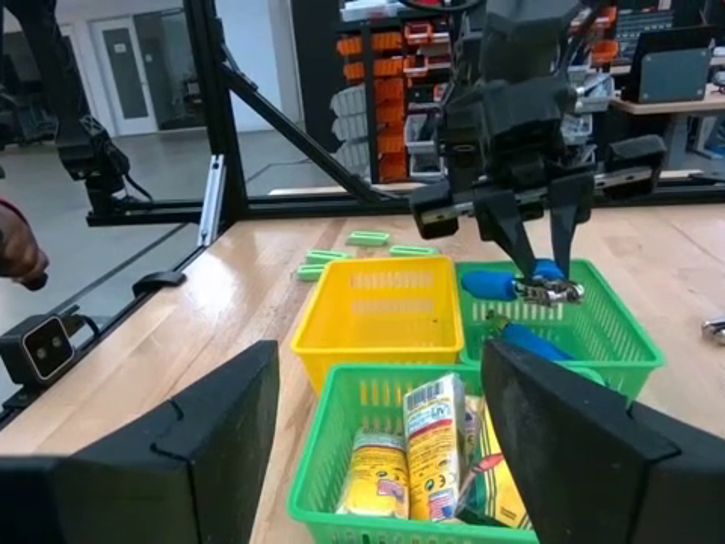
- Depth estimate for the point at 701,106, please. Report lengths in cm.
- About 196.5 cm from the camera.
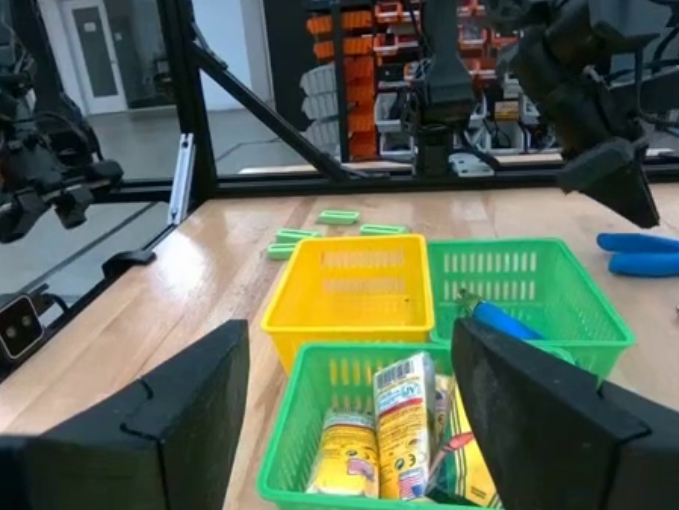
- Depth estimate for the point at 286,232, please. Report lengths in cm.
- About 61.0 cm from the camera.
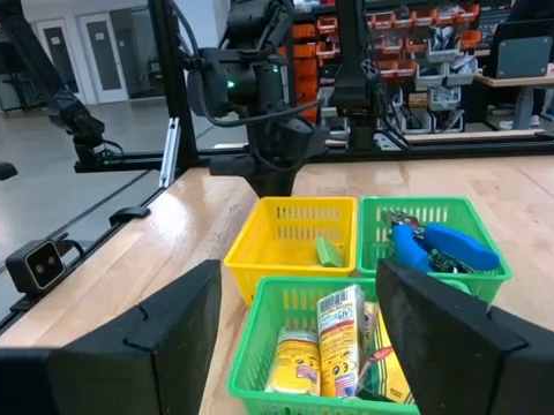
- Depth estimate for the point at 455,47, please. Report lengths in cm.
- About 212.7 cm from the camera.
